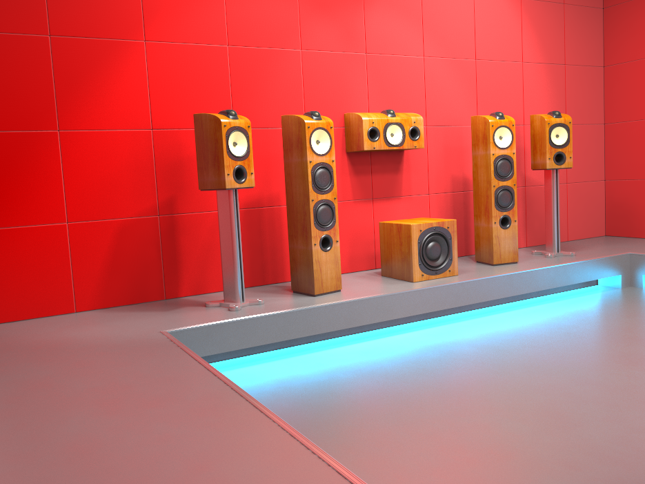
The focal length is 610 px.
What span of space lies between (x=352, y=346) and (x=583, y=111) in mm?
3326

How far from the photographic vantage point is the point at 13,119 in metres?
3.19

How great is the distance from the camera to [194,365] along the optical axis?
2309 mm

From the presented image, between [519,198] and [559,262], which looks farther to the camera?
[519,198]

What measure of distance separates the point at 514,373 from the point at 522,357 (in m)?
0.25

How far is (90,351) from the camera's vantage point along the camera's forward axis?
259 cm

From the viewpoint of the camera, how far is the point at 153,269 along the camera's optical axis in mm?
3592

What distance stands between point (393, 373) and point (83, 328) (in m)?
1.53

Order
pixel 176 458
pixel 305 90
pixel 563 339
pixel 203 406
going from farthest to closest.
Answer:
pixel 305 90
pixel 563 339
pixel 203 406
pixel 176 458

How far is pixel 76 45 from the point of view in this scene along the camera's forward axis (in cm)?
331

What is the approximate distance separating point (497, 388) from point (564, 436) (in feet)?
1.63

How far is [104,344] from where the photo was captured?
106 inches

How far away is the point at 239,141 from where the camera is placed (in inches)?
128

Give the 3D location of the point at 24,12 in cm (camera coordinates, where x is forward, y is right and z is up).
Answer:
(318, -155, 119)

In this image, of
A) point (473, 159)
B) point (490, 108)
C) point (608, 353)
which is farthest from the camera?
point (490, 108)

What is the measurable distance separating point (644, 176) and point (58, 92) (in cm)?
455

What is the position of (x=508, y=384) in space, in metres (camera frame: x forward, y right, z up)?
(2.63, 0.80, -0.61)

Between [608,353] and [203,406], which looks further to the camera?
[608,353]

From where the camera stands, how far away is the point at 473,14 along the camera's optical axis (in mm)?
4623

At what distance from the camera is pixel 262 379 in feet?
9.44

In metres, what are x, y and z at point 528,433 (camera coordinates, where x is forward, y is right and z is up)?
(2.15, 0.72, -0.67)

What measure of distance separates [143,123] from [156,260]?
80 centimetres

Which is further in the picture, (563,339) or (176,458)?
(563,339)
